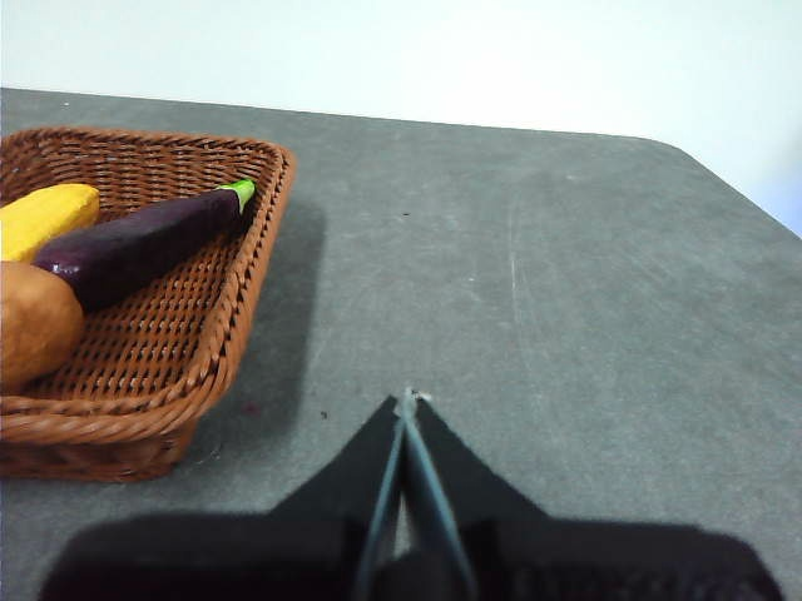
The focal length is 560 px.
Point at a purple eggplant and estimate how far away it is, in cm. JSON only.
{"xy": [137, 244], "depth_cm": 31.2}
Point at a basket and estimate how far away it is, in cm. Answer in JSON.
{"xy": [238, 289], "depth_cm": 27.3}
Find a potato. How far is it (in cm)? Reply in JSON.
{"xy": [35, 324], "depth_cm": 23.5}
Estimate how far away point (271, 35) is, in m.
0.65
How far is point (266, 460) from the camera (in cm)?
25.7
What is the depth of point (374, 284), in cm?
38.7
